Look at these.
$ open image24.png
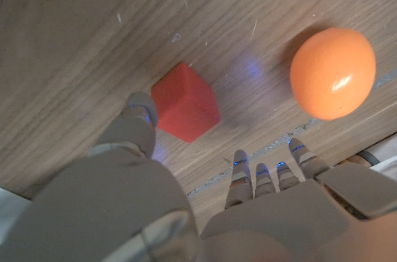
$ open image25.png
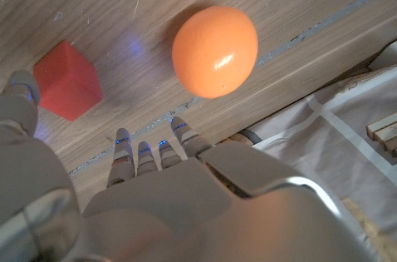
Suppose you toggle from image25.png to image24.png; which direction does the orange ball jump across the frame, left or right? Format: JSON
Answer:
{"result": "right"}
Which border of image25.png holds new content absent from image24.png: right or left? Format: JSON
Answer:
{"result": "right"}
